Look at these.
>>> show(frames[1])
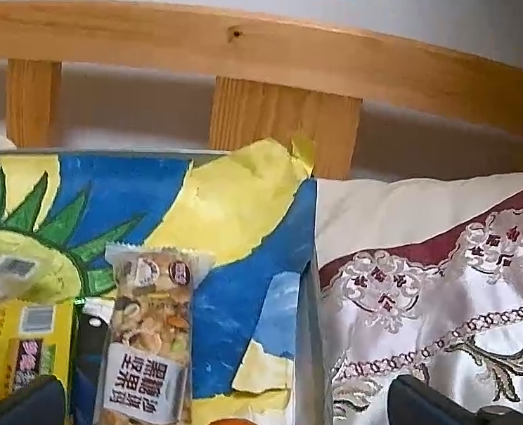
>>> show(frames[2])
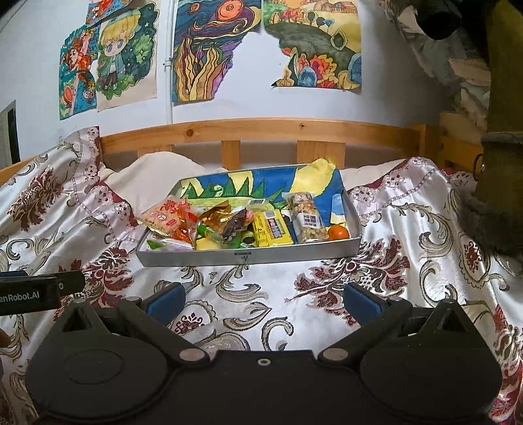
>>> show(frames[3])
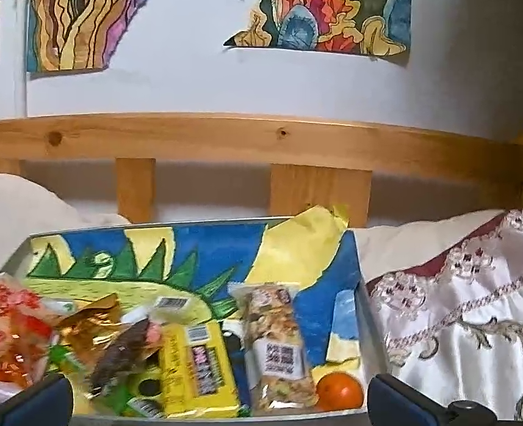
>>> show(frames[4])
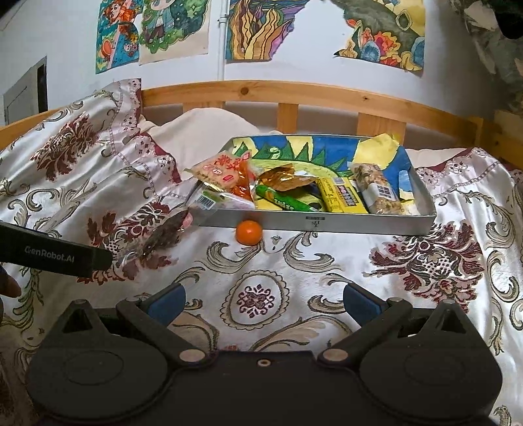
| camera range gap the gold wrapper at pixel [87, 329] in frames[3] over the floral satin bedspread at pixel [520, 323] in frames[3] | 5.3 centimeters |
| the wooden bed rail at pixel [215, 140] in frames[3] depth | 52.1 centimeters |
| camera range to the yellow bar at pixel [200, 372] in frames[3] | 30.2 centimeters |
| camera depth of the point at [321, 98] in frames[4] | 48.5 centimeters |
